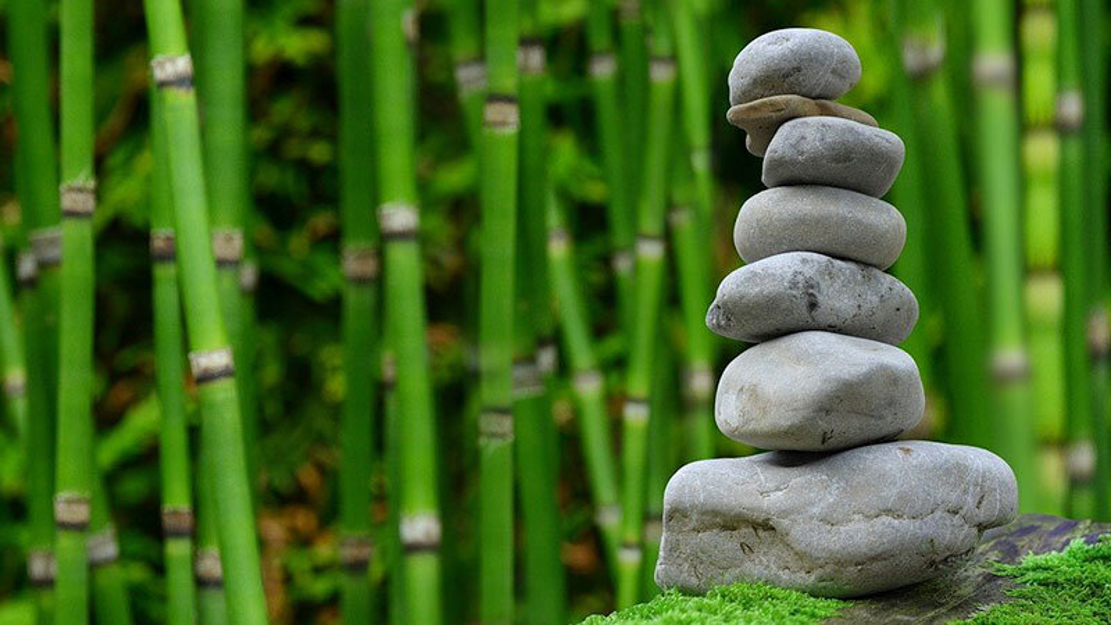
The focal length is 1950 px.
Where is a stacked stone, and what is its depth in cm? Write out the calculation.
Position in the image: (822, 363)
Endpoints: (802, 29), (839, 596)
Size in the image = sqrt((839 - 802)^2 + (596 - 29)^2) = 568 px
Real size: about 17.0 cm
Distance = focal length * real size / size in the image = 1950 * 17.0 / 568 = 58.4 cm
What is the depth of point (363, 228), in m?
0.710
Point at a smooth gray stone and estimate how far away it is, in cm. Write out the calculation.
Position in the image: (831, 518)
Endpoints: (664, 535), (1017, 499)
Size in the image = sqrt((1017 - 664)^2 + (535 - 499)^2) = 355 px
Real size: about 10.5 cm
Distance = focal length * real size / size in the image = 1950 * 10.5 / 355 = 57.7 cm
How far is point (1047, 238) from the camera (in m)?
0.695
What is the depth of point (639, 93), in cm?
77.6
